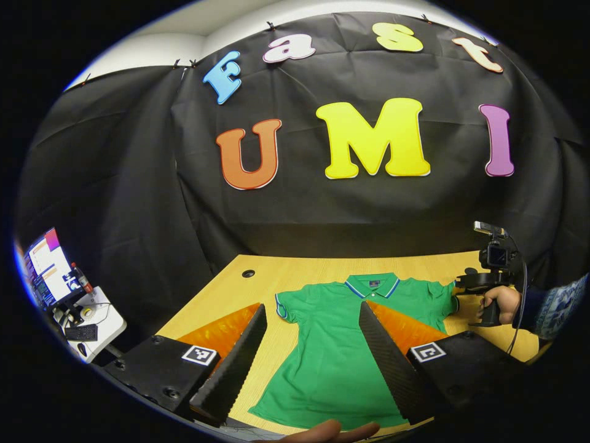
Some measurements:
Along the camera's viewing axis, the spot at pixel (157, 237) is 73.1 centimeters out.
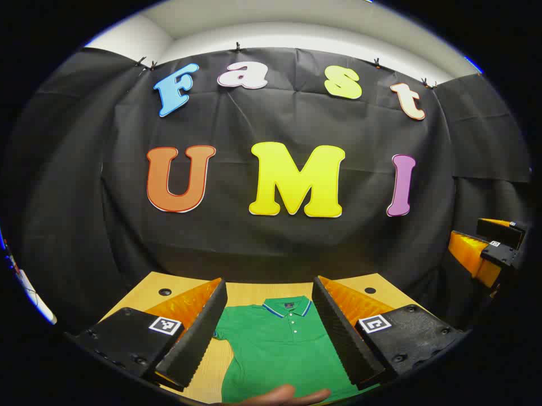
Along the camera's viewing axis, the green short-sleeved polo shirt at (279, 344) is 33.3 centimeters out.
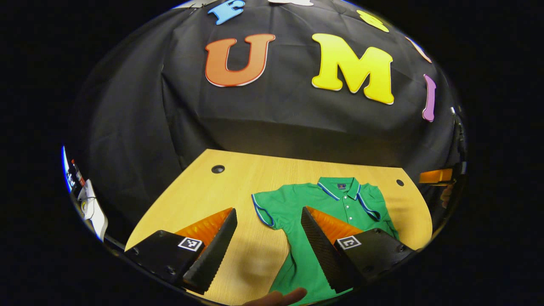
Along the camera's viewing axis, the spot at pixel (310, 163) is 54.0 centimeters out.
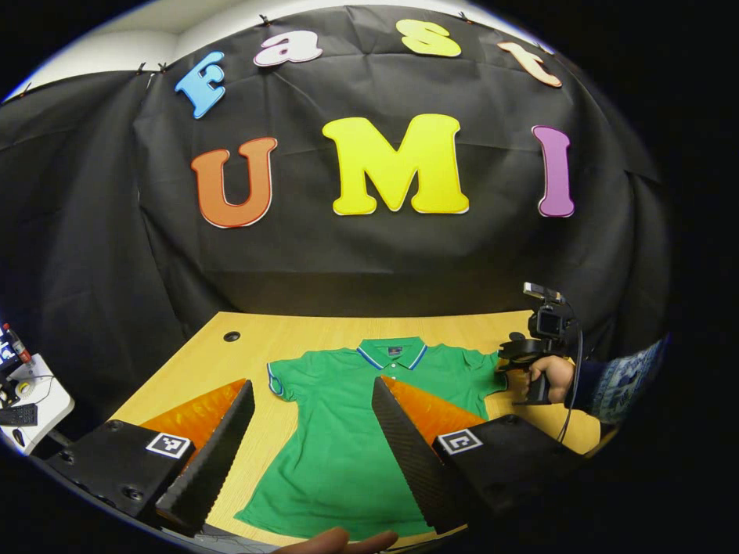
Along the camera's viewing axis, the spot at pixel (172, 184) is 57.3 centimeters out.
